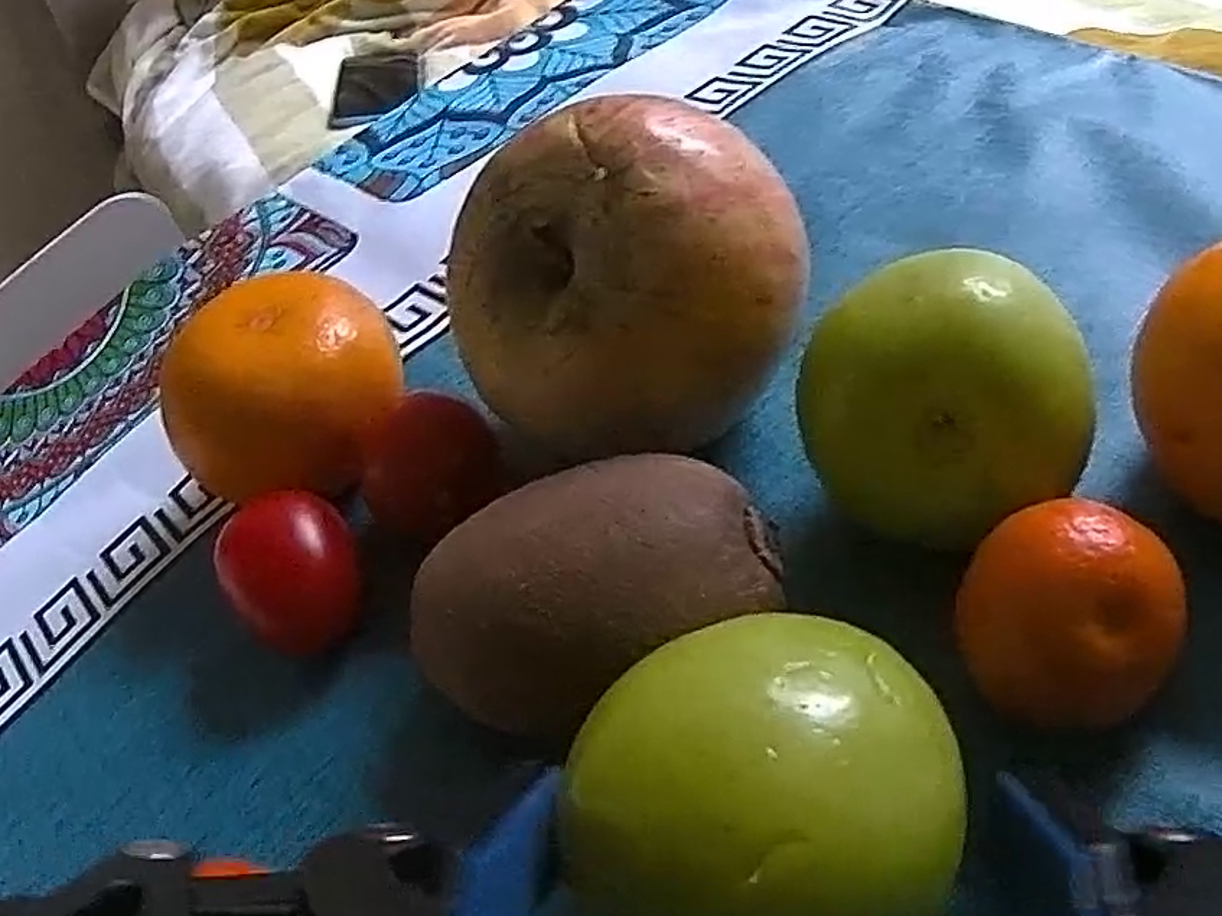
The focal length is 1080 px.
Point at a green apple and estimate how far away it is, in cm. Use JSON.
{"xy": [765, 809], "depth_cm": 12.5}
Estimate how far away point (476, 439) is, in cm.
21.4
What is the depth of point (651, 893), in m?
0.128
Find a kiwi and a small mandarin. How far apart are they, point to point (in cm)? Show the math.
Kiwi: pixel (592, 586), depth ≈ 16.6 cm
Small mandarin: pixel (1068, 615), depth ≈ 15.6 cm
Gap in the image plane ≈ 7.2 cm
Depth gap = 16.6 - 15.6 = 1.0 cm
Straight-line distance = √(gap in the image plane² + depth gap²) = √(7.2² + 1.0²) = 7.3 cm
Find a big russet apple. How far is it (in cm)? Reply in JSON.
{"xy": [628, 276], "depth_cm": 18.1}
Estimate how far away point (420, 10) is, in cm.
90.2
